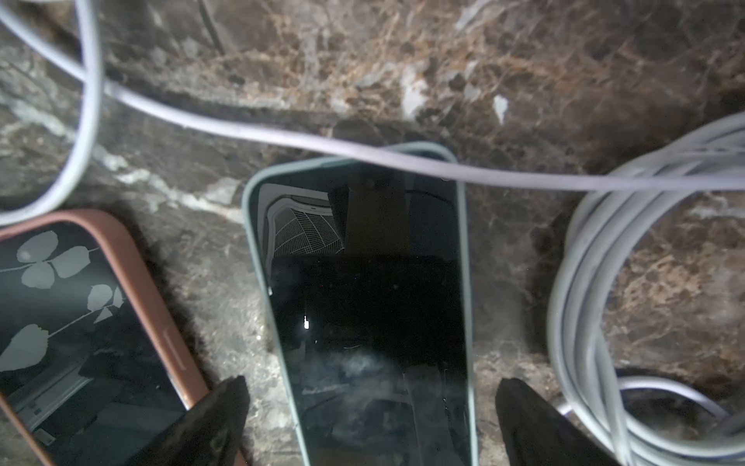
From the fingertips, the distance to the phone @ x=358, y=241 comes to 5.0 centimetres.
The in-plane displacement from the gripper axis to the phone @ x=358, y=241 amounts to 0.5 centimetres left and 4.4 centimetres up.
